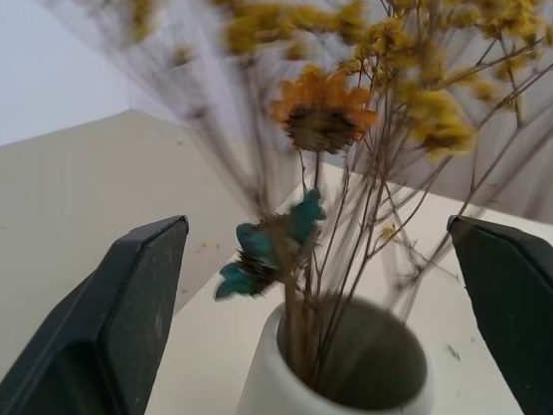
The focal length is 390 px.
**Which of these is closer to the viewer: the surface at column 468, row 276 or the surface at column 297, row 279?**
the surface at column 468, row 276

**How far is the surface at column 297, row 279 to the surface at column 285, row 323?**
19 millimetres

**Need to know the nearer one: the surface at column 247, row 250 or the surface at column 154, row 363.**
the surface at column 154, row 363

**depth from camera for the surface at column 285, row 323**
144 millimetres

**What's the camera depth reading for the surface at column 276, row 235?**
135 millimetres

**What's the z-distance of the surface at column 159, row 325 from the camera?**
82 millimetres

**What distance is there between the surface at column 468, row 276 and the surface at column 247, row 250?**
78 millimetres

